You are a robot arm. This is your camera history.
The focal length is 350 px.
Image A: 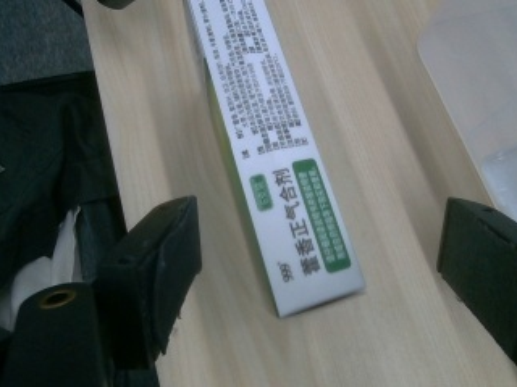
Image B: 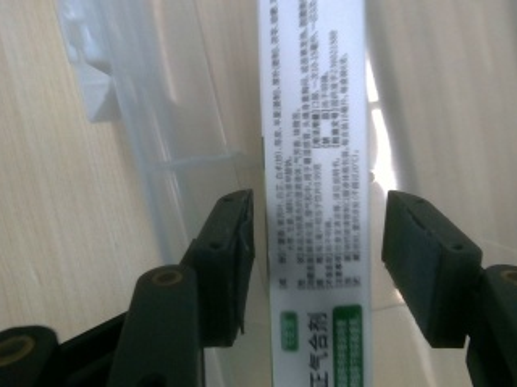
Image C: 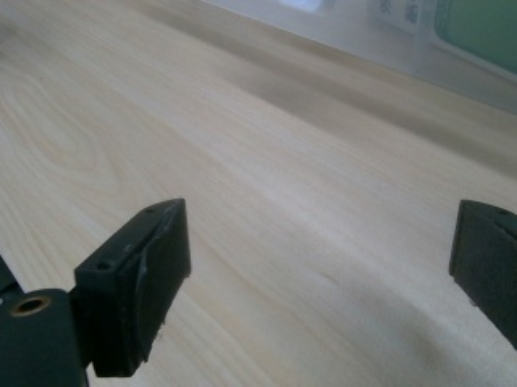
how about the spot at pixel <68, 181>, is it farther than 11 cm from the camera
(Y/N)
Y
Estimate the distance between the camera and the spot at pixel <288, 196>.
17.4 cm
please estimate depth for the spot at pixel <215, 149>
20.4 cm
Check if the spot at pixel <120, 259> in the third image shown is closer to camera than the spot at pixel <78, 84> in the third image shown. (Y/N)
Y
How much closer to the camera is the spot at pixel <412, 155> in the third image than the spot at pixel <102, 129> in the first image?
13.5 cm
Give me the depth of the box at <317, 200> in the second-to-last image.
8.8 cm
